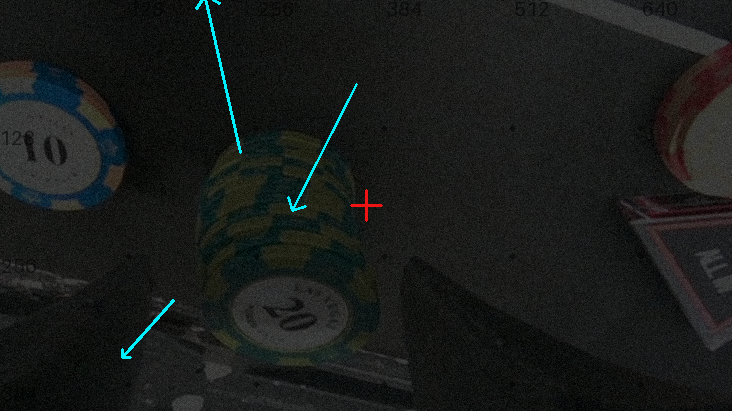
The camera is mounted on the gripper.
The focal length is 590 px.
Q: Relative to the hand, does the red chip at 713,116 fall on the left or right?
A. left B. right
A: B. right
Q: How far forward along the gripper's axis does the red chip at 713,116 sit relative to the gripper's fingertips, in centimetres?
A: 1.3 cm
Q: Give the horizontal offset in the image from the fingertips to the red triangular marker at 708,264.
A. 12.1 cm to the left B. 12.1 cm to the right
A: B. 12.1 cm to the right
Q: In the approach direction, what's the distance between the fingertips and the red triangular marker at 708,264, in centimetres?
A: 0.9 cm
